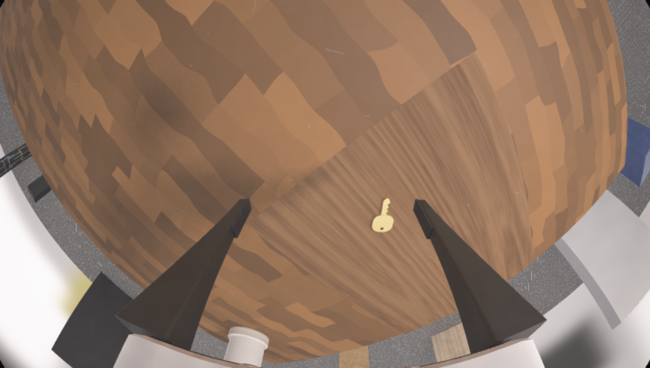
Along the tool's pointing axis, how far past the tip is the key at <382, 218>? [mm] -> Approximately 82 mm
whats the distance to the point at <314, 274> from the gripper fingers
[mm] -> Approximately 191 mm
For this frame, decide whether the end effector is aligned with the point at <286, 56> to within 50 mm. Write 1 for yes and 0 for no. -> 0
Along the gripper's pointing direction, would the point at <286, 56> lie beyond a 40 mm advance? Write 1 for yes and 0 for no. -> 1
Please tell me if, in the camera image, the end effector must shift up or down to be aimed at the key at <382, 218>. -> Down
